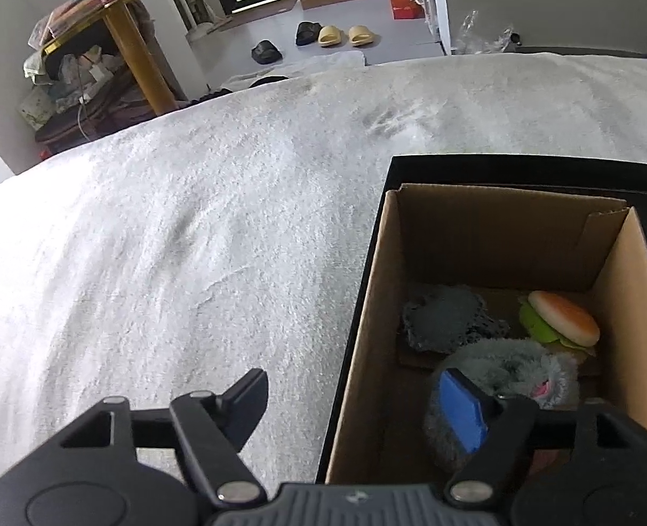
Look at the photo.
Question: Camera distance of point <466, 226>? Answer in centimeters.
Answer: 23.0

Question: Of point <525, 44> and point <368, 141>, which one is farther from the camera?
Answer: point <525, 44>

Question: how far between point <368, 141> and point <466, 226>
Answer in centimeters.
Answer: 24.5

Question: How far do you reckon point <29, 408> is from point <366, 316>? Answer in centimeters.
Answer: 42.0

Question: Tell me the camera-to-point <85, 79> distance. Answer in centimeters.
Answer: 111.8

